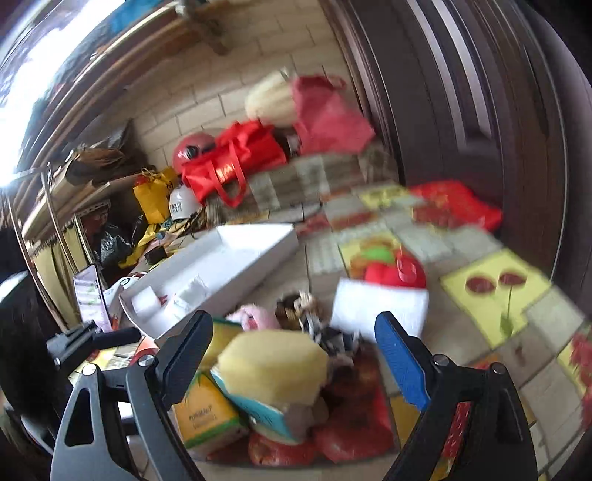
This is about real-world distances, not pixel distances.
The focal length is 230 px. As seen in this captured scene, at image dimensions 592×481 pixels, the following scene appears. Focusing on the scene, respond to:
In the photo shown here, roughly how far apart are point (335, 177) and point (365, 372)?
68.0 cm

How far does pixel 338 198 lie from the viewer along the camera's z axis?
0.63m

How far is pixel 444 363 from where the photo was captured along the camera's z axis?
2.47 inches

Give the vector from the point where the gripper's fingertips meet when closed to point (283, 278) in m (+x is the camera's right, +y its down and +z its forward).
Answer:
(-0.015, 0.005, 0.216)

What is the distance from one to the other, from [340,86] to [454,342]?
41.03 inches

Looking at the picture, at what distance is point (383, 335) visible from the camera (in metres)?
0.10

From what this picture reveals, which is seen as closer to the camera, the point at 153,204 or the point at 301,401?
the point at 301,401

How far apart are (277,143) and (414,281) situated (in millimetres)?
756

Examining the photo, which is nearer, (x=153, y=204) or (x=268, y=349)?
(x=268, y=349)

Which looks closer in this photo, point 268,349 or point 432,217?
point 268,349

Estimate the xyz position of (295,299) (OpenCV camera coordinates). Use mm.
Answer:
(2, 57, 260)

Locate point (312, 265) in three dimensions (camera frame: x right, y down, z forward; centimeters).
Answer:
(3.0, 2.3, 35.4)

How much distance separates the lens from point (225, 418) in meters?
0.13

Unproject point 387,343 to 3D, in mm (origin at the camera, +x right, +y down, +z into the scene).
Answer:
(44, 43, 93)

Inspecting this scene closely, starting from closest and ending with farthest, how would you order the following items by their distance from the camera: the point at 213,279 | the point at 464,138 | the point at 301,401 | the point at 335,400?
the point at 301,401
the point at 335,400
the point at 213,279
the point at 464,138

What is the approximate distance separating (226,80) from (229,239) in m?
0.93

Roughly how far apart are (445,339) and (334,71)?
119.0cm

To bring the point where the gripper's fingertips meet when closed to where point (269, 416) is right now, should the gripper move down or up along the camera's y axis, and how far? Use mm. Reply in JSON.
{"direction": "down", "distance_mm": 66}

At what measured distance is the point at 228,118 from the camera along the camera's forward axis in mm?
984

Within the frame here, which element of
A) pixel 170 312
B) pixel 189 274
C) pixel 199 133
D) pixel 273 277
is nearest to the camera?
pixel 170 312

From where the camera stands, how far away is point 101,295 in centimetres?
31.0

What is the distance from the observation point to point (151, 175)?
93.5cm

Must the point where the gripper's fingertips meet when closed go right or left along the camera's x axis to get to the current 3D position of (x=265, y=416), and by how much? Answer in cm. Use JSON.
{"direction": "left", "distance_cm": 1.9}

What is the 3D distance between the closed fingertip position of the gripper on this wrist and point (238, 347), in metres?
0.04

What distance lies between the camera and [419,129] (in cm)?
63.6

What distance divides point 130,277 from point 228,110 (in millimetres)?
903

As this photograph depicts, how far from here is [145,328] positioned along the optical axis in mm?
300
